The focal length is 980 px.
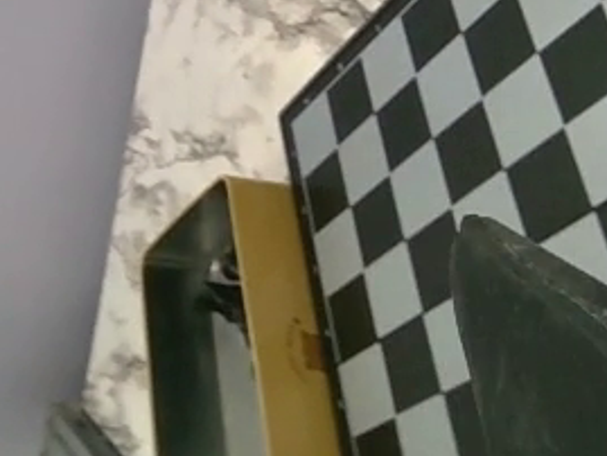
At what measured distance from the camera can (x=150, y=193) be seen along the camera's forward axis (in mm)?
703

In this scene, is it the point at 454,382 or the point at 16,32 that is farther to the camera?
the point at 16,32

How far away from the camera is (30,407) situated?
812 millimetres

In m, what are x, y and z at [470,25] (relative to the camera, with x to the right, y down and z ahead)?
(0.067, -0.082, 0.398)

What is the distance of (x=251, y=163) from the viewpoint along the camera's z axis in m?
0.579

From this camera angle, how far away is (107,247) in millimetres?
816

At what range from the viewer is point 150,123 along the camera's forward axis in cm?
71.6

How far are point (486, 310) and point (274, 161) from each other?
42.2cm

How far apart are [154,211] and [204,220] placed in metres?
0.149

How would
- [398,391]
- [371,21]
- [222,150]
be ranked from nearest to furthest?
[398,391], [371,21], [222,150]

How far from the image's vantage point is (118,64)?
78.5 centimetres

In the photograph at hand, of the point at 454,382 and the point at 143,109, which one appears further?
the point at 143,109

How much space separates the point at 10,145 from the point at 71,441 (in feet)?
0.782

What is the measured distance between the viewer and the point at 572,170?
348mm

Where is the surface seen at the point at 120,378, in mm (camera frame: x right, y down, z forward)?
(-133, 107, 713)

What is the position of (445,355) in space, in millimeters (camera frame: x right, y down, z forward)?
(54, 48, 397)

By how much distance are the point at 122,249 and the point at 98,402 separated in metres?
0.118

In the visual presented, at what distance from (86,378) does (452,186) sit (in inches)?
20.34

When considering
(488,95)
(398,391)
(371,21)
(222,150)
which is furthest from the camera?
(222,150)

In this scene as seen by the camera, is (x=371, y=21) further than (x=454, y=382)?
Yes

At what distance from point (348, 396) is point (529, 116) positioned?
15.5 cm

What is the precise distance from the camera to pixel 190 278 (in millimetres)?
586

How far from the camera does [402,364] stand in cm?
41.8
